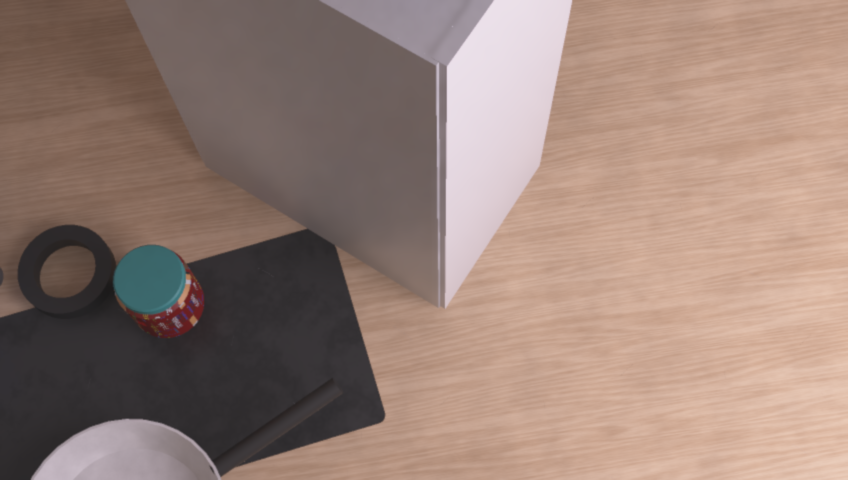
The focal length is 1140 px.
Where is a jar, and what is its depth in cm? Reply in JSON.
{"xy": [158, 291], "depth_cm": 130.4}
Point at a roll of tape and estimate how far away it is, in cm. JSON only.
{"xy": [47, 248], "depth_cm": 141.9}
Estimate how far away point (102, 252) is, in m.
1.411
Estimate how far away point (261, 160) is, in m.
1.302
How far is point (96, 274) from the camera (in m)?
1.401
